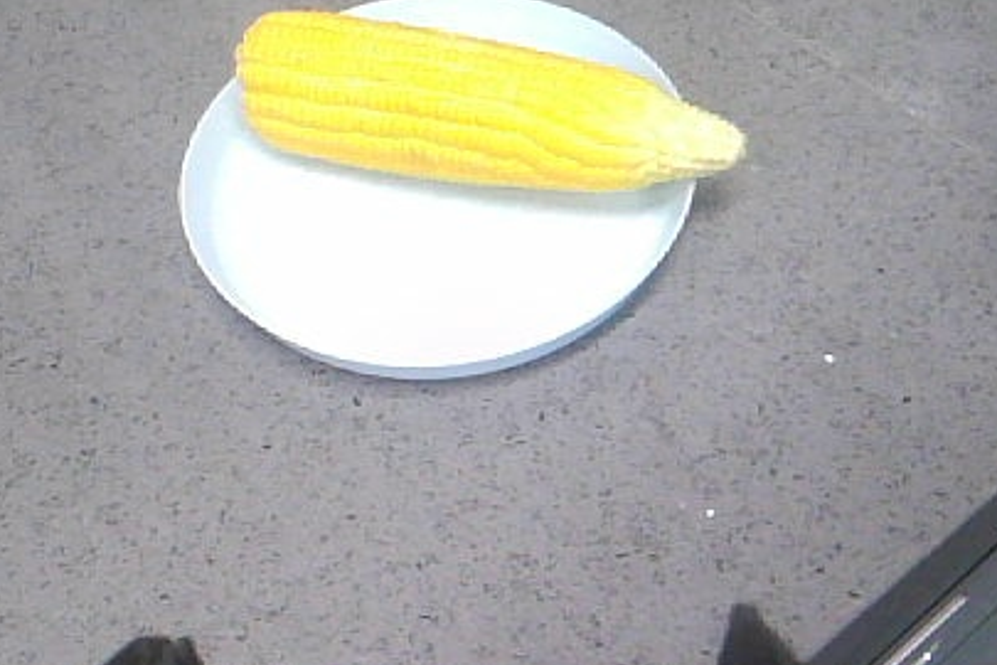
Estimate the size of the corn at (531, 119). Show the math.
Real span ≈ 17.7 cm
Edges: (236, 72), (741, 154)
Span in the image = √((741 − 236)² + (154 − 72)²) = 512 px
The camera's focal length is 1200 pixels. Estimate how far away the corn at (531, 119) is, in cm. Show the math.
Distance from the camera = focal length × real span / span in the image = 1200 × 17.7 / 512 = 41.5 cm
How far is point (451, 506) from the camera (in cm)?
37.2
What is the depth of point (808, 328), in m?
0.399
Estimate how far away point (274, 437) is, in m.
0.391
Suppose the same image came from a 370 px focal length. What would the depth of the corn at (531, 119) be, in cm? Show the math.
Distance from the camera = focal length × real span / span in the image = 370 × 17.7 / 512 = 12.8 cm
